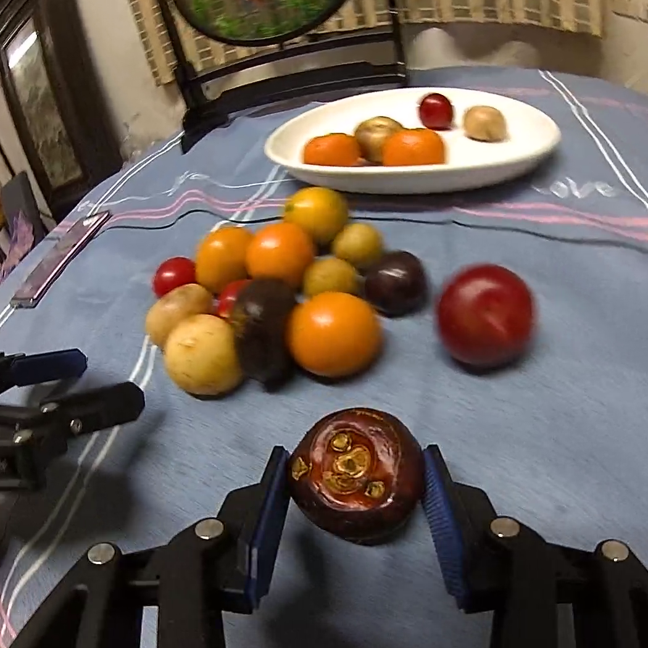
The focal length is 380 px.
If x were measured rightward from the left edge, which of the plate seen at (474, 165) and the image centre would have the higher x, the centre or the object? the object
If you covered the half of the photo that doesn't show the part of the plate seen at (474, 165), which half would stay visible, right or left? right
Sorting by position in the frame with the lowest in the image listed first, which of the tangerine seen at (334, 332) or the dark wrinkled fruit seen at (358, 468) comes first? the dark wrinkled fruit
